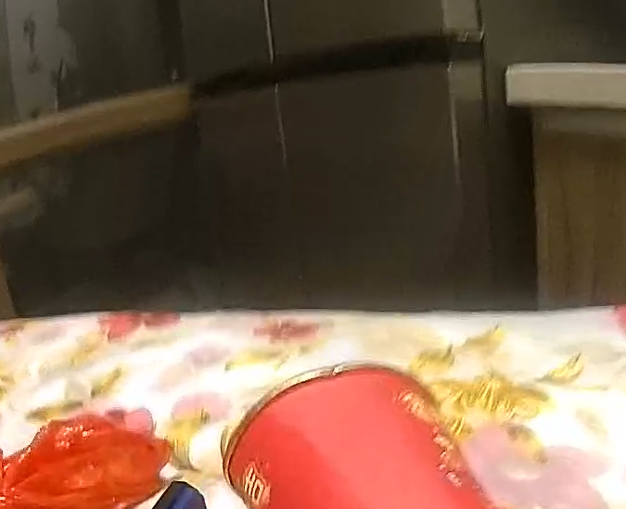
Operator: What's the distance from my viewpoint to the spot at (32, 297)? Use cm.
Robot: 111.6
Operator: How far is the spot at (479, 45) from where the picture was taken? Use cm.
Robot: 68.9
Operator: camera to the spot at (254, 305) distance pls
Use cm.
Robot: 122.1
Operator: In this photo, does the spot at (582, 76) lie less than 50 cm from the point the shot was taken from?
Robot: No.
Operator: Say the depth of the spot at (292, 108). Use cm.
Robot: 92.2
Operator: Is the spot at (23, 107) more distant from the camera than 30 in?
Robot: Yes.
